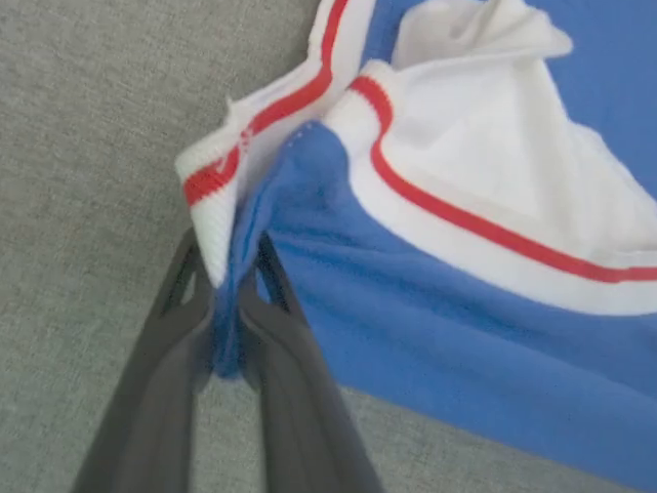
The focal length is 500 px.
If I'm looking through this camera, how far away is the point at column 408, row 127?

That's 16.3 cm.

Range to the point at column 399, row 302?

I'd say 16.4 cm.

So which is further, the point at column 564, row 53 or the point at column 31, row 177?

The point at column 564, row 53, by depth.

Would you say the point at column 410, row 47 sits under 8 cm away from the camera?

no

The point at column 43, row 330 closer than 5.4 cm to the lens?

no

